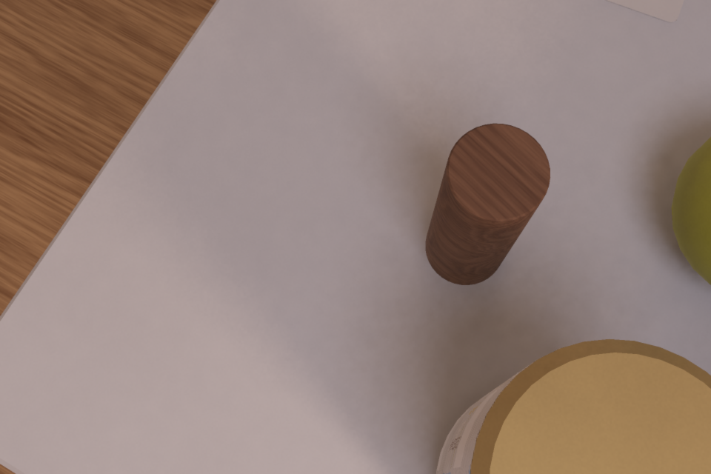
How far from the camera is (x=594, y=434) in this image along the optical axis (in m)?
0.219

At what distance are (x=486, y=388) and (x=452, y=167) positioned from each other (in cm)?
10.5

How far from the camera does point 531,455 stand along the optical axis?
21.8cm

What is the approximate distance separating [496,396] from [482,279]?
4.36 inches

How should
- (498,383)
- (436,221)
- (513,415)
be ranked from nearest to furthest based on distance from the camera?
(513,415) → (436,221) → (498,383)

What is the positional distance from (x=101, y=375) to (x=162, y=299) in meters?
0.035

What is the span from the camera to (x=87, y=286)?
0.341m

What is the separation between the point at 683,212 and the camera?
312 millimetres

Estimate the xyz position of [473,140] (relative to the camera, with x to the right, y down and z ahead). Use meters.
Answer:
(0.035, -0.028, 0.264)

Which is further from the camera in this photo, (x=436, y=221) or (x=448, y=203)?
(x=436, y=221)

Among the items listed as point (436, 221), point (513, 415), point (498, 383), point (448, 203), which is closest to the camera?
point (513, 415)

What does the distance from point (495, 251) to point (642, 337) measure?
0.268 feet

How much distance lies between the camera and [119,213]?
0.349 meters

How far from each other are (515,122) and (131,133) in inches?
6.00

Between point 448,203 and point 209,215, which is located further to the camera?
point 209,215

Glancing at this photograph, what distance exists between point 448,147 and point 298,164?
0.059 metres

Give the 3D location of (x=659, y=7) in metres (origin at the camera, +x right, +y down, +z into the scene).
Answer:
(0.125, -0.094, 0.371)

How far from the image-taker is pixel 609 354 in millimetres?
224

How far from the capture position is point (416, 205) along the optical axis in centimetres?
35.0

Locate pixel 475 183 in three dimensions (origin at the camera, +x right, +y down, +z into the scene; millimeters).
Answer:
(35, -15, 260)

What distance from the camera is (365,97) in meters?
0.362

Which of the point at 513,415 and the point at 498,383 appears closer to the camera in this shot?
the point at 513,415

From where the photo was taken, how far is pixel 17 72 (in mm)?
1235
